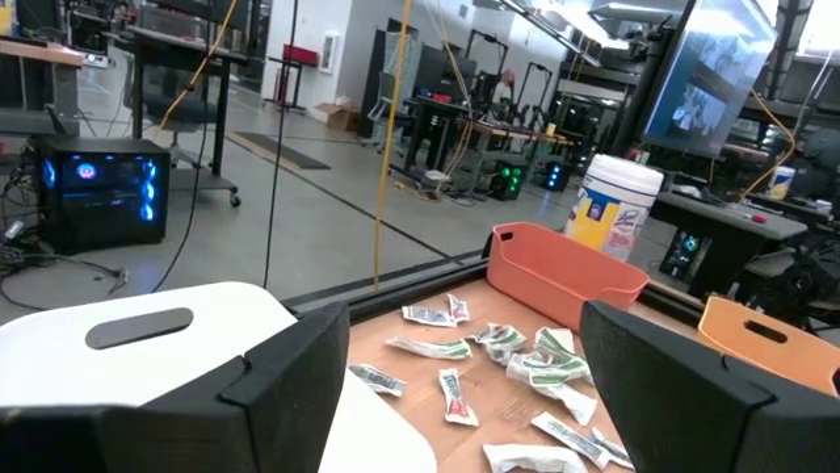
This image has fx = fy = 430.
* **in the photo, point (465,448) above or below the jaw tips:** below
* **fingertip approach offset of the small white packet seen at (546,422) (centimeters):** 18.1
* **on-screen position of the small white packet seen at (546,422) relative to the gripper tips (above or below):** below
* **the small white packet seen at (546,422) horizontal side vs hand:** right
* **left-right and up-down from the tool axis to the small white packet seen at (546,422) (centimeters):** right by 9.1 / down by 20.4
